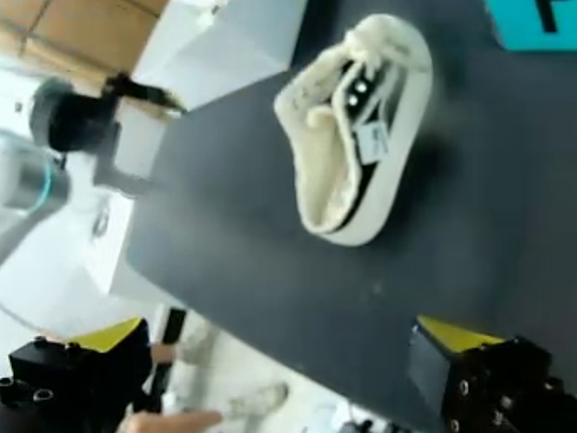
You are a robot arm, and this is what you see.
Query: how far away is the shoe @ (357, 122) from the spot at pixel (464, 313)
Use centimetres. Leave out the unit.
Result: 18.3
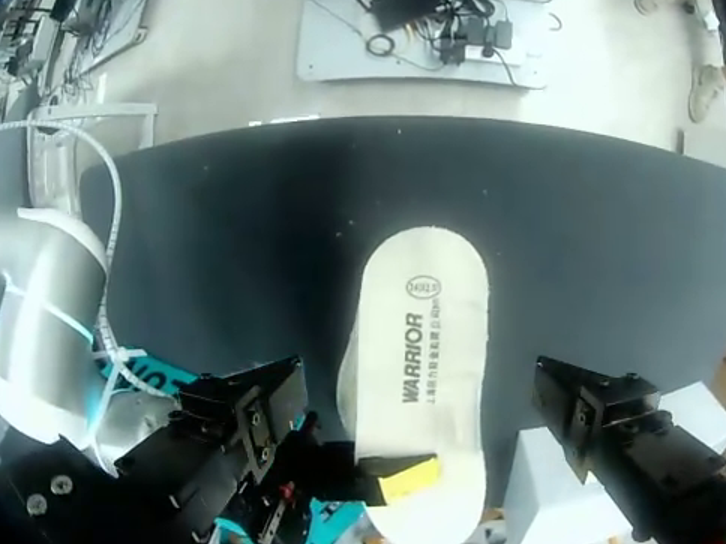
Query: how far away is the spot at pixel (593, 334) from the insole @ (413, 331)
Use centimetres. Leave out the unit.
Result: 29.3
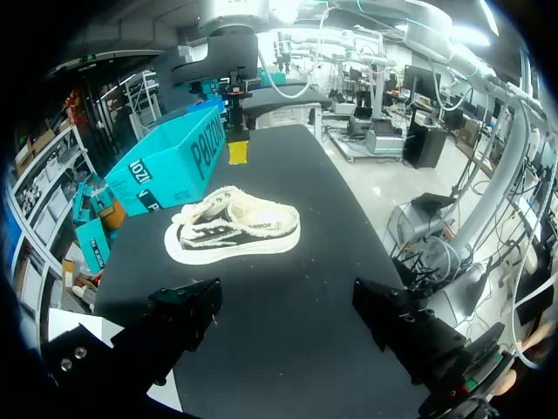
Query: how far away is the spot at pixel (348, 94) from the spot at pixel (319, 191)
Use centimetres. Leave out the unit.
Result: 371.3
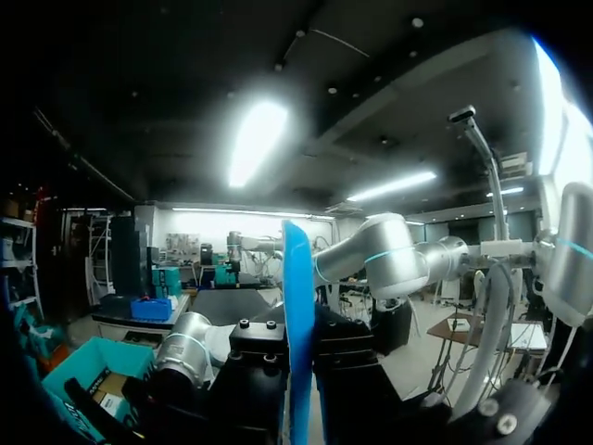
Query: how far away is the insole @ (298, 315) from the spot at pixel (176, 158)
Use centimetres. Leave out the unit.
Result: 433.8
